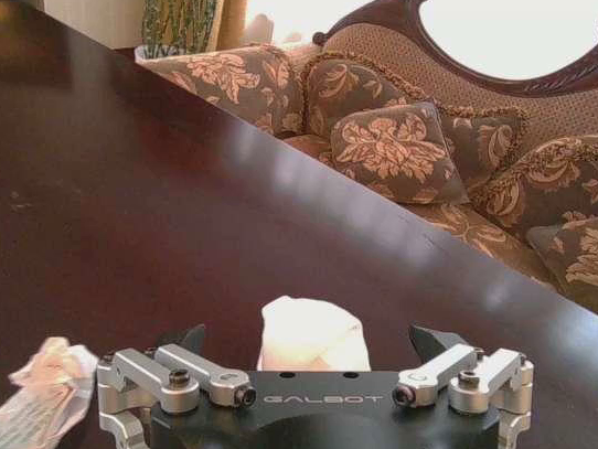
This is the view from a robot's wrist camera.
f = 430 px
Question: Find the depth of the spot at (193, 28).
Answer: about 241 centimetres

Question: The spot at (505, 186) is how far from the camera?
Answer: about 120 centimetres

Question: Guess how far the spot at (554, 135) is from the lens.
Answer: about 125 centimetres

